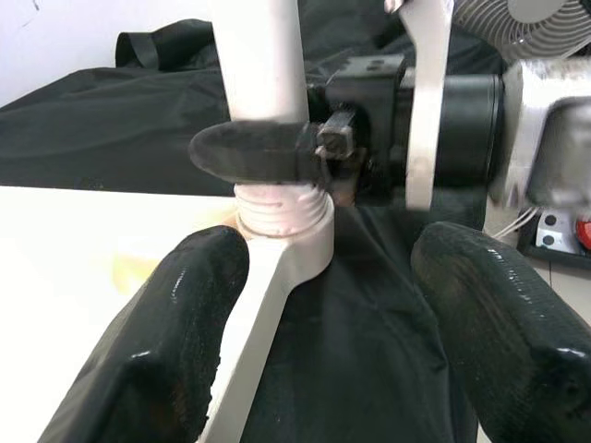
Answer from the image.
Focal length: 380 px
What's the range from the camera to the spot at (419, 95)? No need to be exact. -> 14 centimeters
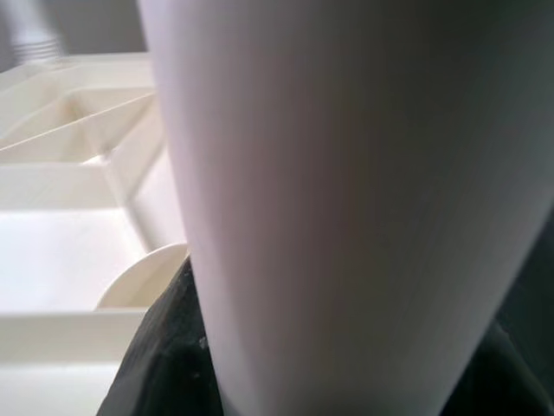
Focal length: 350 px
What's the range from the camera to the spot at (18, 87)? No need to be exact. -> 38 centimeters
